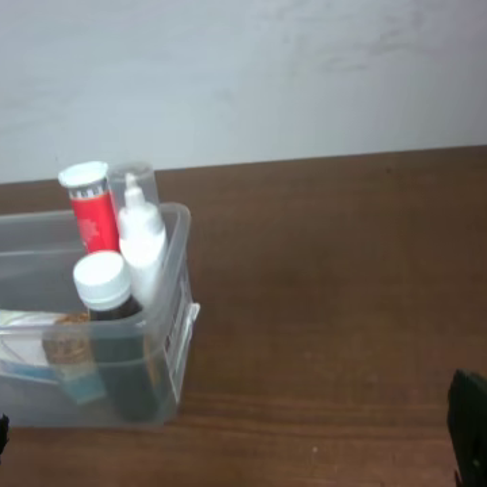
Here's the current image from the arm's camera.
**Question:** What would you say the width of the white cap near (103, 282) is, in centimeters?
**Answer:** 3.1

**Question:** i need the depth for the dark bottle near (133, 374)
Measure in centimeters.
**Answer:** 26.5

